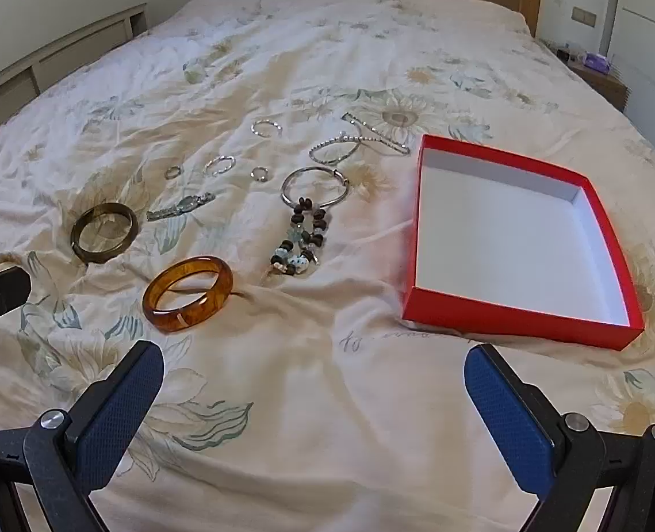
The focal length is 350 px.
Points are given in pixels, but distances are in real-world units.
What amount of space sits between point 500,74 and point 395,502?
0.795 m

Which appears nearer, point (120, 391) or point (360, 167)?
point (120, 391)

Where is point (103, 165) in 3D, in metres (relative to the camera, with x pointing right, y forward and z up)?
(-0.277, 0.363, 0.120)

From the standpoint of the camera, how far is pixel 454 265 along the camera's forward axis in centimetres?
28.6

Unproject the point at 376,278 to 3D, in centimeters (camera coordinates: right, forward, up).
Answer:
(3.9, 27.8, -1.0)

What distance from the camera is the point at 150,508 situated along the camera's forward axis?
15.1cm

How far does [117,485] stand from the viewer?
0.512 feet

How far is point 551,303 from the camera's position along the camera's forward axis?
25.7 centimetres

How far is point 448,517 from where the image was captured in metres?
0.152

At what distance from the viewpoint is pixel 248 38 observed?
80.0 cm

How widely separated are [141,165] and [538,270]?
0.443 metres

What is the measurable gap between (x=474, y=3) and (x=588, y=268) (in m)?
1.417

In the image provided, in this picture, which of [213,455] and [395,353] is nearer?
[213,455]

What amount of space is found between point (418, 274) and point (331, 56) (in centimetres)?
57.1

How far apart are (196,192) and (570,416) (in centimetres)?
37.2

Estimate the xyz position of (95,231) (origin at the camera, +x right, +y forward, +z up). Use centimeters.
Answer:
(-24.4, 31.6, 3.3)

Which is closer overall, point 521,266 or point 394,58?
point 521,266

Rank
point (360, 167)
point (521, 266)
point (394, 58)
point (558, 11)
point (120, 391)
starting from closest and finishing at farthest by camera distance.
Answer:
point (120, 391)
point (521, 266)
point (360, 167)
point (394, 58)
point (558, 11)

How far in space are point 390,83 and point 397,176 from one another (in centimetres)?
27.4

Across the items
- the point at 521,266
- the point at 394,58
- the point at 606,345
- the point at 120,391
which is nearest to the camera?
the point at 120,391

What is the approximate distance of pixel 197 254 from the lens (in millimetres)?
297

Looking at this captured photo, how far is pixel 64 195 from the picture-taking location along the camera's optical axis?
1.023 ft

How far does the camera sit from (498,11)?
1082 millimetres
